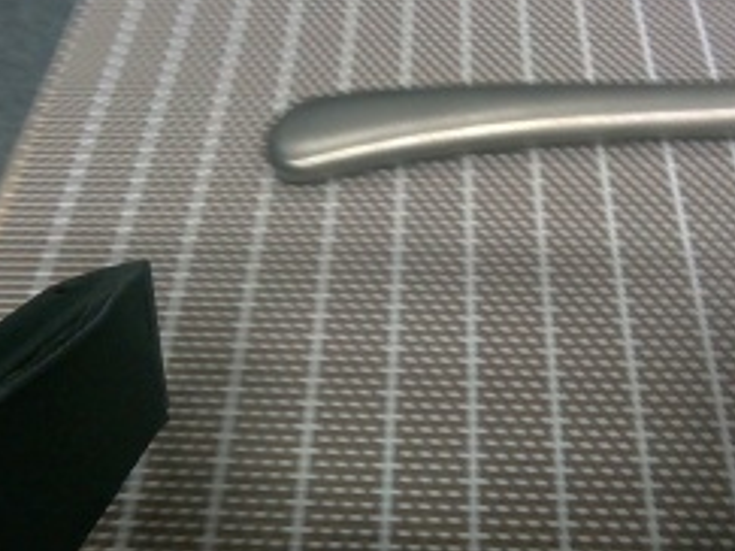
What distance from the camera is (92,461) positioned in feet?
0.245

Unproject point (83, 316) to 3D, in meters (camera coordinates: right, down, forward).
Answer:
(-0.031, 0.004, 0.075)

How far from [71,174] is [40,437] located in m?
0.087

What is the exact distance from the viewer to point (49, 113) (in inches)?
5.85

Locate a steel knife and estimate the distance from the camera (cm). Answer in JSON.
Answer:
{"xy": [627, 122], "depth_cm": 12.8}

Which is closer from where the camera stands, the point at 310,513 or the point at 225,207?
the point at 310,513

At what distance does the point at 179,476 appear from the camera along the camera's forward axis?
10.6 cm

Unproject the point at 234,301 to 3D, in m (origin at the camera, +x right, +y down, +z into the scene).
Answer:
(-0.024, 0.005, 0.121)

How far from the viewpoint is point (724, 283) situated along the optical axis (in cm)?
11.0

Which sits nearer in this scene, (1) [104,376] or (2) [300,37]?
(1) [104,376]

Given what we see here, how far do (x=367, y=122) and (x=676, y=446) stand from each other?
0.085m

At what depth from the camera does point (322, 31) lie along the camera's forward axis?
152 mm

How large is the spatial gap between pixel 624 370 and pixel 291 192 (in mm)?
70

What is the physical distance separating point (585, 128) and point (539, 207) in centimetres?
2.1

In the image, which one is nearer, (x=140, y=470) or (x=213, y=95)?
(x=140, y=470)

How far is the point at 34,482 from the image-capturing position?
2.58 inches

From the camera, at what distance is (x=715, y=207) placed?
11.7cm

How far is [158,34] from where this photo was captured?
15.8 centimetres

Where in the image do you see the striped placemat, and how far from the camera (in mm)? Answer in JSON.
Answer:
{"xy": [464, 358], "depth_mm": 110}
